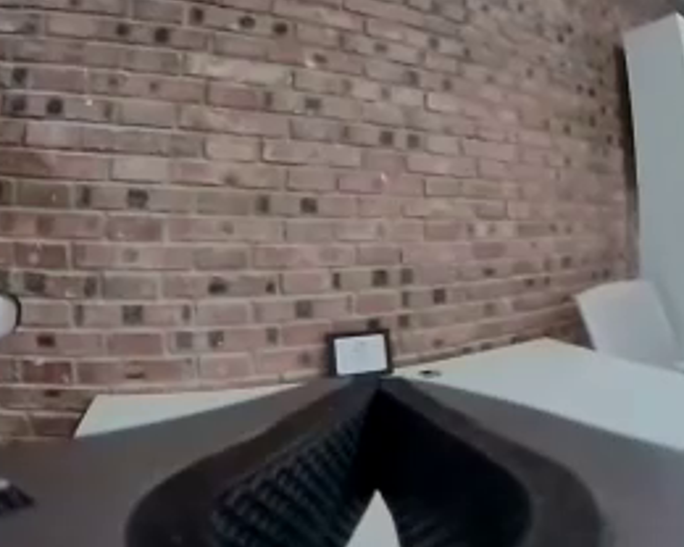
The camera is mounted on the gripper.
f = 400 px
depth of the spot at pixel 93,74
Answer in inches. Roughly 27.2in.
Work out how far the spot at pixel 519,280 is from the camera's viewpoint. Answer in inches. Roughly 46.2in.
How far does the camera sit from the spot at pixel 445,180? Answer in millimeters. Roughly 1028mm.
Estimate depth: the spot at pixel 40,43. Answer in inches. Roughly 25.1in.
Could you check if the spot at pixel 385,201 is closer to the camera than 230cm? Yes.
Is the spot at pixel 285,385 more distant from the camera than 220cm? No.
